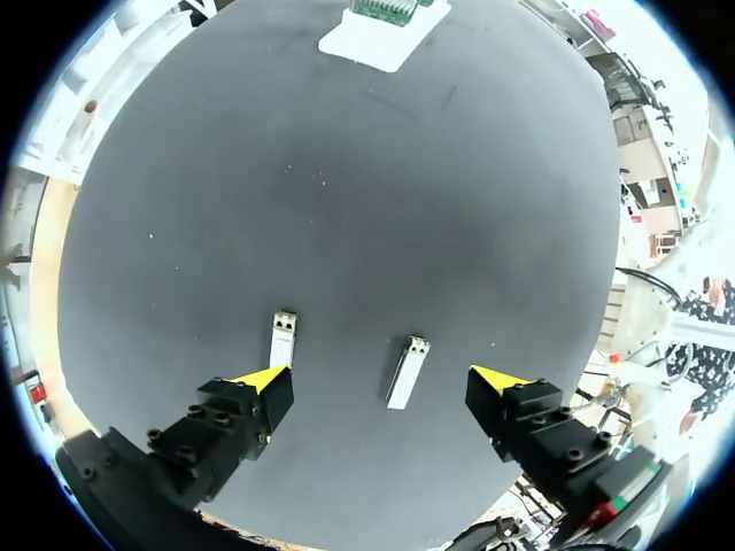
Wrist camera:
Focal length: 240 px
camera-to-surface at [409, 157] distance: 16 cm
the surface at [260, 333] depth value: 15 cm
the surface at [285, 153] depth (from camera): 14 cm
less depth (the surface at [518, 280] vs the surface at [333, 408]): the surface at [333, 408]
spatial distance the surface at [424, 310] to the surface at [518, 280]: 9 cm
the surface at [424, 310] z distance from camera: 17 cm
